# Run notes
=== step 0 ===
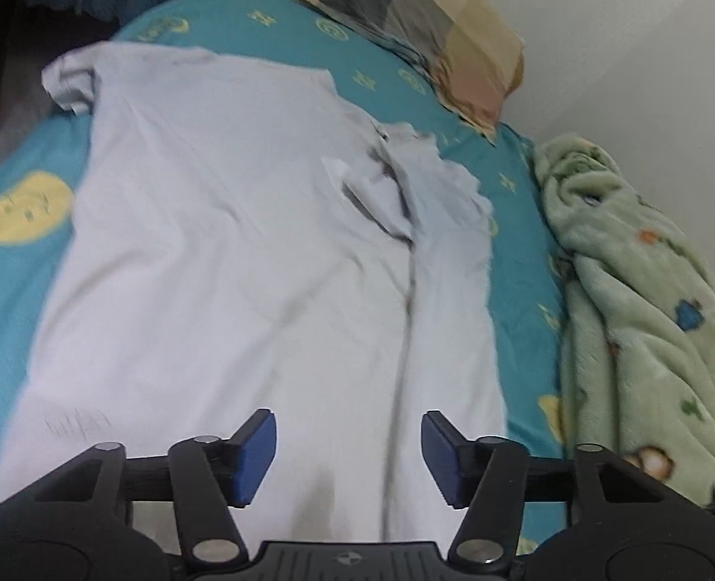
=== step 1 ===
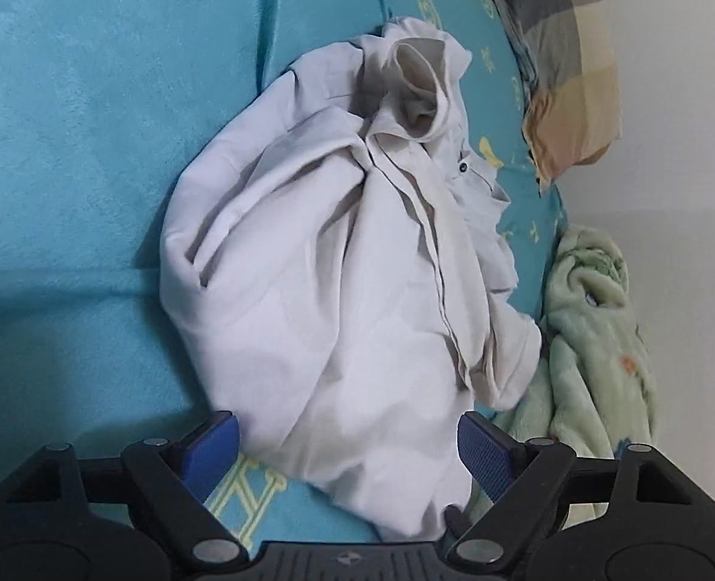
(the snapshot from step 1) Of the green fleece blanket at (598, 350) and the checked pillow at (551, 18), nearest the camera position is the green fleece blanket.
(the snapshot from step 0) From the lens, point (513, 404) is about 45.2 cm away.
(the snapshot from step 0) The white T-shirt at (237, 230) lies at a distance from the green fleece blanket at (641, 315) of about 49.9 cm.
